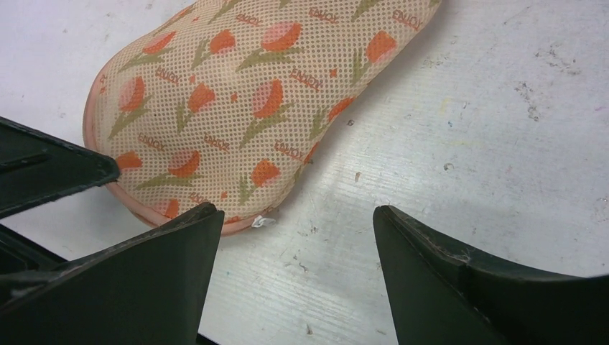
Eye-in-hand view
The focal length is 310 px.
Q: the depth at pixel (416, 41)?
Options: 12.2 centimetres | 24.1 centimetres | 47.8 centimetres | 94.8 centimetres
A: 24.1 centimetres
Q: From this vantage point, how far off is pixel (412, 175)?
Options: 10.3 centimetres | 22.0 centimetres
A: 22.0 centimetres
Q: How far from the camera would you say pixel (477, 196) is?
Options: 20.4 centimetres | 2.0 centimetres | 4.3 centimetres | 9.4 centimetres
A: 20.4 centimetres
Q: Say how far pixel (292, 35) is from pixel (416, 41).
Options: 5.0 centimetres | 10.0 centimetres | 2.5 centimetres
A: 10.0 centimetres
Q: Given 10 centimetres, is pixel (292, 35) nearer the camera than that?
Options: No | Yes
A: No
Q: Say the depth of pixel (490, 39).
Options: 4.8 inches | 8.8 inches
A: 8.8 inches
